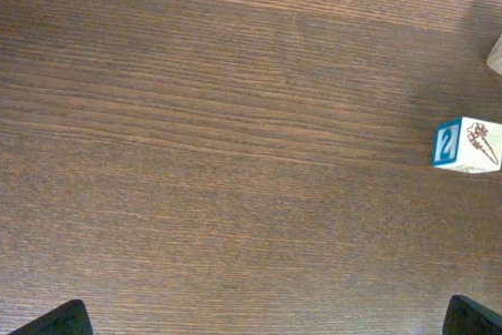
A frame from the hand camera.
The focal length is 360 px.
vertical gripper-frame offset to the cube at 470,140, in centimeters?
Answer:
0.1 centimetres up
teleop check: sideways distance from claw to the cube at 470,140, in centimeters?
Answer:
12.7 centimetres to the right
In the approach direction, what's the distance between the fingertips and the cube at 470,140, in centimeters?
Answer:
approximately 14.7 centimetres
